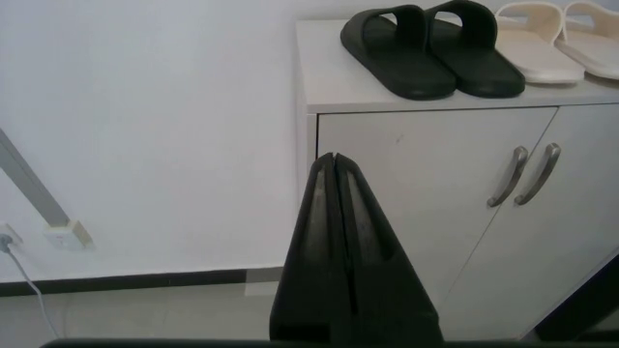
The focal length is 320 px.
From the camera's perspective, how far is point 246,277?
3.352 ft

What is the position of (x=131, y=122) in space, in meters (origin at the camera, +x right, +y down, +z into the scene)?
(-0.364, -0.112, 0.649)

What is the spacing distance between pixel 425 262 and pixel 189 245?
2.168ft

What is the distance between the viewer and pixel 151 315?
0.96m

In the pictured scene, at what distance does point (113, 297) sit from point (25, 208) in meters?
0.39

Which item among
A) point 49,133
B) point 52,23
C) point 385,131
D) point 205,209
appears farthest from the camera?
point 205,209

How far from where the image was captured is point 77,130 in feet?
2.14

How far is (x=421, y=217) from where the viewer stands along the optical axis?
0.44 metres

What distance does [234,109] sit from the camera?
25.57 inches

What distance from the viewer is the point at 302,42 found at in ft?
1.43

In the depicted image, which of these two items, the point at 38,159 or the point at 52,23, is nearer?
the point at 52,23

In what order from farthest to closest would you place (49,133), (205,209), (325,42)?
(205,209) > (49,133) > (325,42)

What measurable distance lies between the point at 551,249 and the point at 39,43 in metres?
0.96

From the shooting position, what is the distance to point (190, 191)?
2.554 feet

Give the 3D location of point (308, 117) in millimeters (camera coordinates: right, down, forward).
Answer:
(0, -58, 310)

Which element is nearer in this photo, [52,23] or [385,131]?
[385,131]

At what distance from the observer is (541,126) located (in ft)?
1.17

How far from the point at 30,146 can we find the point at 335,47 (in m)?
0.68

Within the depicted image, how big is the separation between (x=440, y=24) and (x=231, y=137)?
0.45 meters

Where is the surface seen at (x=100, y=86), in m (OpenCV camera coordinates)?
(-0.395, -0.171, 0.598)

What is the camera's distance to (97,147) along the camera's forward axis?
678 millimetres

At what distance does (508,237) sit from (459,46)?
12.26 inches
